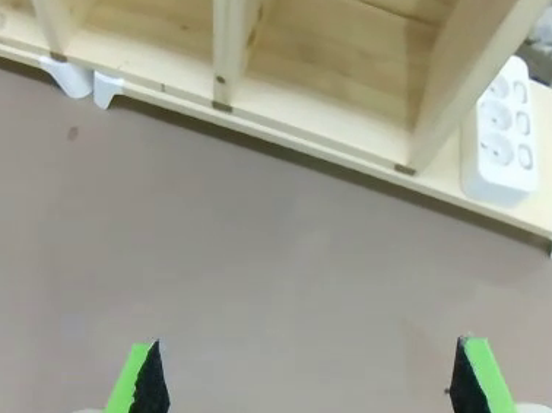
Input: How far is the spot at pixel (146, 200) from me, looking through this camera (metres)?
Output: 0.532
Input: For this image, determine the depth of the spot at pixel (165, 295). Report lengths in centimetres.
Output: 49.7
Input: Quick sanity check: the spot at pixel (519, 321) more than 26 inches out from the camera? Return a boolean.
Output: false
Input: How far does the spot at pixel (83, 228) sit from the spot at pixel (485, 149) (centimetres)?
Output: 40.9
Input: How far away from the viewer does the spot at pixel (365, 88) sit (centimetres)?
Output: 53.1
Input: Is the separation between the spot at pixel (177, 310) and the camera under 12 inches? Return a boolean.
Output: false
